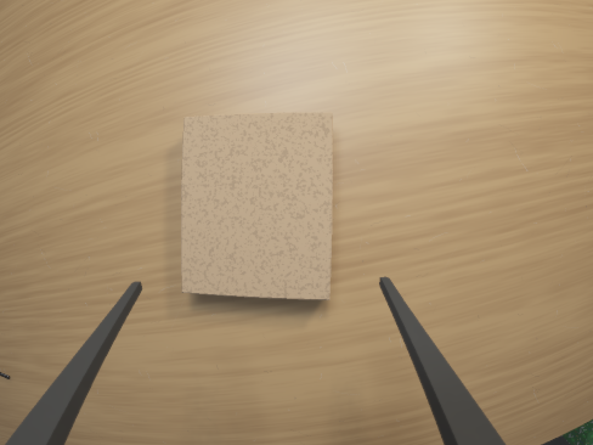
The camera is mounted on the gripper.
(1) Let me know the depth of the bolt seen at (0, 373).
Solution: It's roughly 29.5 cm from the lens.
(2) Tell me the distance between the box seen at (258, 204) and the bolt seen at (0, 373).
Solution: The distance is about 39.4 cm.
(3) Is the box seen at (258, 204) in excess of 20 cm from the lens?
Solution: yes
